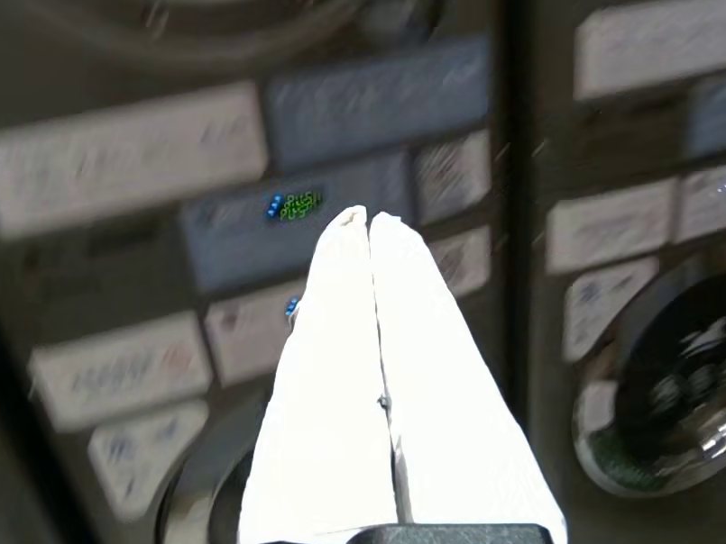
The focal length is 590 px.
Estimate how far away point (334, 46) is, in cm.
63.6
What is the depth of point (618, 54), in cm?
74.0
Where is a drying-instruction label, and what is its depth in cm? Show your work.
Pixel: (134, 367)
Edge pixels: (41, 393), (204, 350)
Span in pixels = sqrt((204 - 41)^2 + (393 - 350)^2) = 169 px
Physical span ≈ 19.5 cm
Distance from the camera = focal length * physical span / span in pixels = 590 * 19.5 / 169 = 68.1 cm
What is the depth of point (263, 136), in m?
0.644
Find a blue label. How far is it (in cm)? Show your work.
Pixel: (354, 108)
Edge pixels: (372, 61), (392, 144)
Span in pixels = sqrt((392 - 372)^2 + (144 - 61)^2) = 85 px
Physical span ≈ 9.7 cm
Distance from the camera = focal length * physical span / span in pixels = 590 * 9.7 / 85 = 67.3 cm
